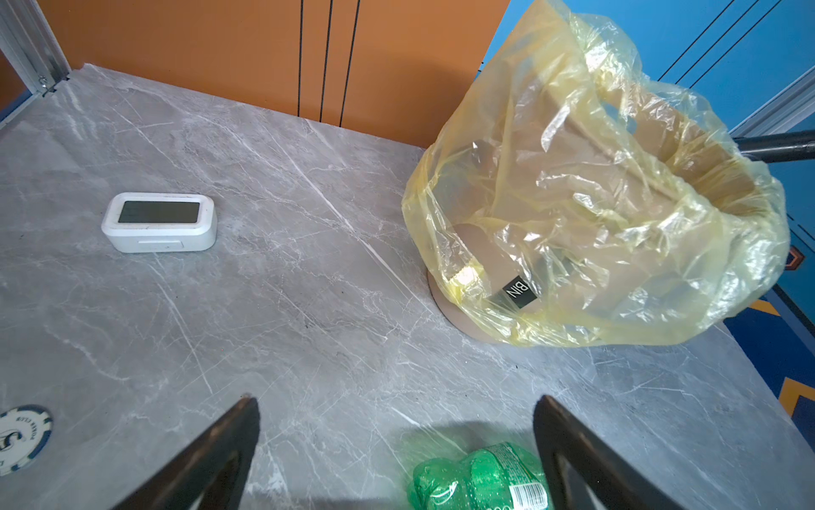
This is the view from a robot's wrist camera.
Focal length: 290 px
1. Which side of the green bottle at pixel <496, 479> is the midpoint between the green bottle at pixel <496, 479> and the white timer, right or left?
left
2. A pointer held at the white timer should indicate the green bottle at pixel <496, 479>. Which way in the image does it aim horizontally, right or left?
right
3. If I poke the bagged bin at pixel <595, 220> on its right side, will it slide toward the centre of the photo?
yes
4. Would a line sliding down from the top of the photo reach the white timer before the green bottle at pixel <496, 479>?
yes
